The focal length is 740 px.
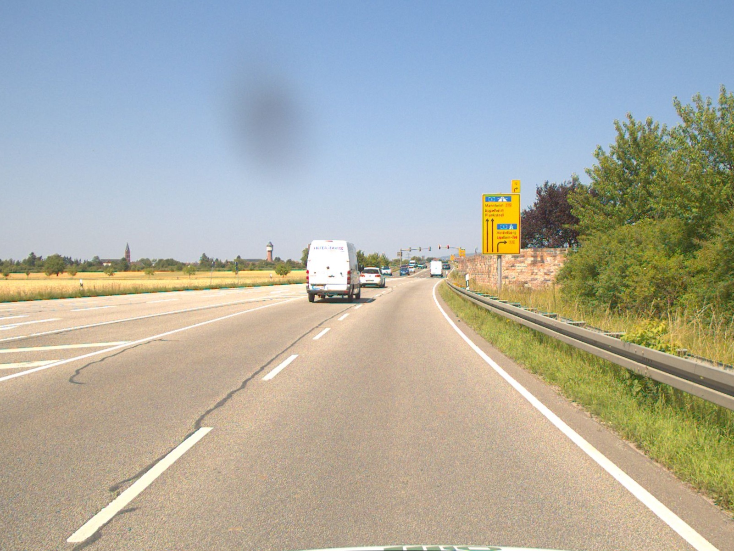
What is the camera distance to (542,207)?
45.6 meters

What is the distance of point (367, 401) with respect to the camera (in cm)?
879

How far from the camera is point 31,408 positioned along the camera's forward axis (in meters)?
8.11

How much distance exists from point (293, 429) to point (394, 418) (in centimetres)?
111

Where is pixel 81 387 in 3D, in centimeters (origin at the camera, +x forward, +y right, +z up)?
(965, -363, -137)

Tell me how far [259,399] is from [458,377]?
3.18 metres

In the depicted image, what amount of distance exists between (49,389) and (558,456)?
21.3 feet

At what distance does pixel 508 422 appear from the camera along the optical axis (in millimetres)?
7565

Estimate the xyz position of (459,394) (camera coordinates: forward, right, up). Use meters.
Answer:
(9.30, 1.16, -1.42)

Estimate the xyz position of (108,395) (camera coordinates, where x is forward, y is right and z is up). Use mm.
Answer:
(8888, -3037, -1347)

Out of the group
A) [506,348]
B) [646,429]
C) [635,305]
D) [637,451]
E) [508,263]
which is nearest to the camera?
[637,451]

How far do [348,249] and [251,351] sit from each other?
710 inches

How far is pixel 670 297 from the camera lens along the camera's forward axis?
1908 centimetres

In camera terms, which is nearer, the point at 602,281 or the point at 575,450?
the point at 575,450

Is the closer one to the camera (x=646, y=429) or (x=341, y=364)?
(x=646, y=429)

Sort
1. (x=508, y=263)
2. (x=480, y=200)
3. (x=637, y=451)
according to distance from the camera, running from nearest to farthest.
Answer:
(x=637, y=451) < (x=480, y=200) < (x=508, y=263)

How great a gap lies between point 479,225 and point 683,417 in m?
30.5

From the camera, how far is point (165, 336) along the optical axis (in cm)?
1659

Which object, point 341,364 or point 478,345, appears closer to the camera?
point 341,364

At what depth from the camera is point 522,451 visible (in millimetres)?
6275

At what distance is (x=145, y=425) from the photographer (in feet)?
23.9

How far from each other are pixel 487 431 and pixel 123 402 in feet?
13.7

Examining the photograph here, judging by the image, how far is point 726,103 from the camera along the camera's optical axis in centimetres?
2032
